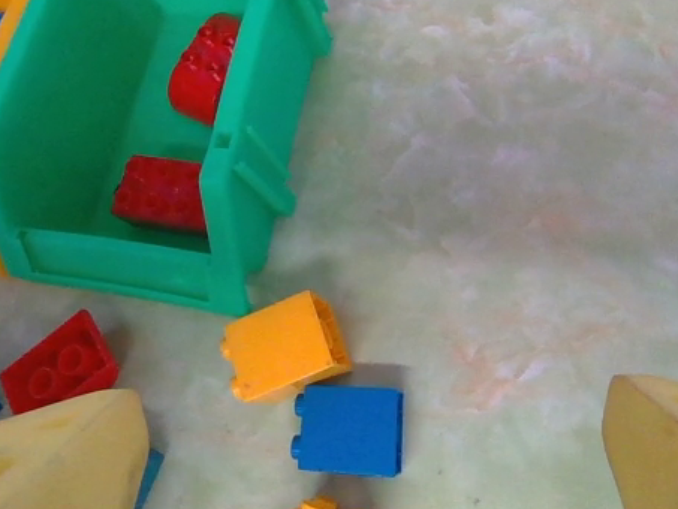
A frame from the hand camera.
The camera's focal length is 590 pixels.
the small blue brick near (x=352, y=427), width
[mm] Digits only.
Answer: 40
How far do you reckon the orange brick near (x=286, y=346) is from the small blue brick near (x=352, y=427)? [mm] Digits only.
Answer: 40
